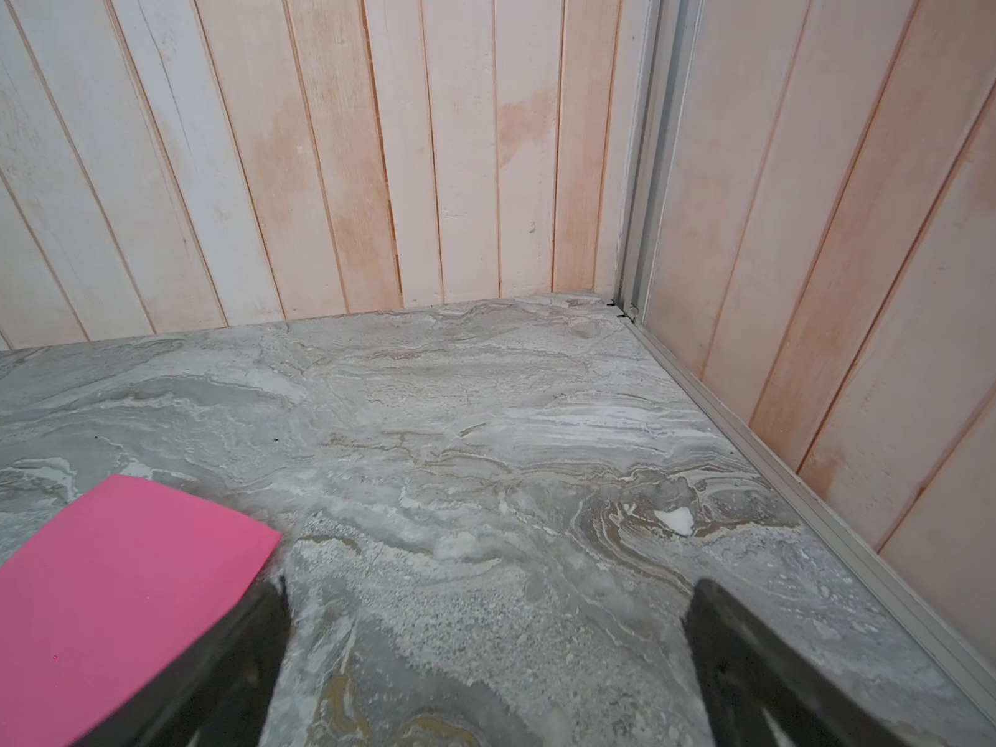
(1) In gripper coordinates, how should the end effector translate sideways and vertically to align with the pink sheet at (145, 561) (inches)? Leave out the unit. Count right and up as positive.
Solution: [-7.7, -4.2]
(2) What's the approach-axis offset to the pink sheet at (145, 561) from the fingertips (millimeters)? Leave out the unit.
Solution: 101
